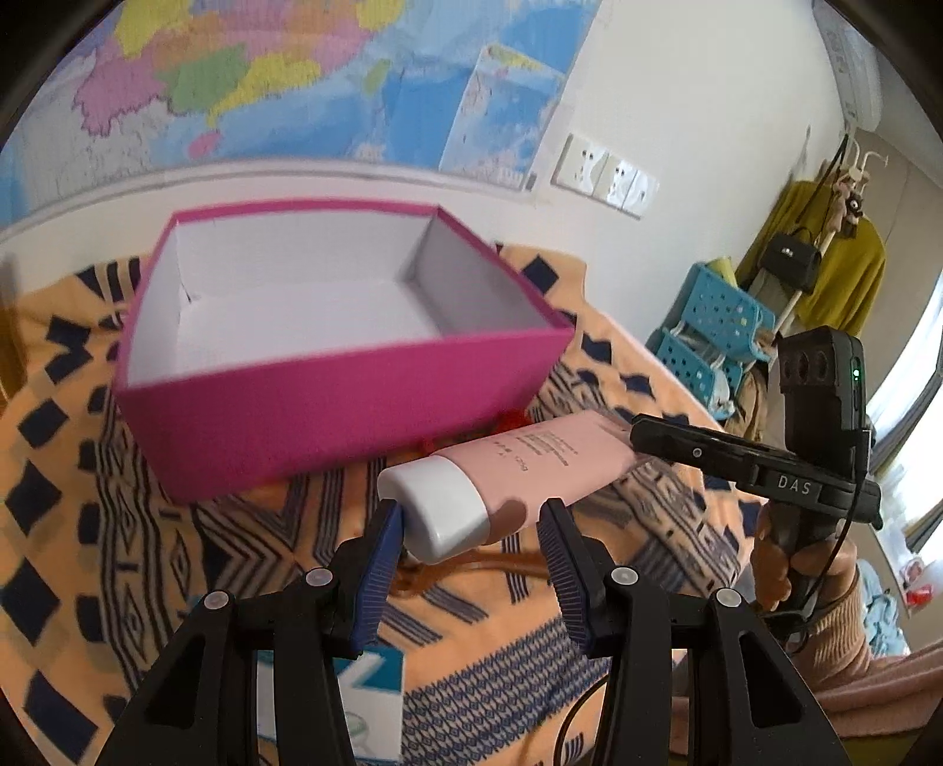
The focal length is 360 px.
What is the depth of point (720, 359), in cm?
77.9
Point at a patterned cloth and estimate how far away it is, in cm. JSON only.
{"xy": [495, 676], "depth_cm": 16.9}
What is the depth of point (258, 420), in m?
0.163
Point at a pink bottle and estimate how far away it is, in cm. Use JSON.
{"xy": [466, 495], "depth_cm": 12.3}
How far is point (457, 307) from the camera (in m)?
0.373
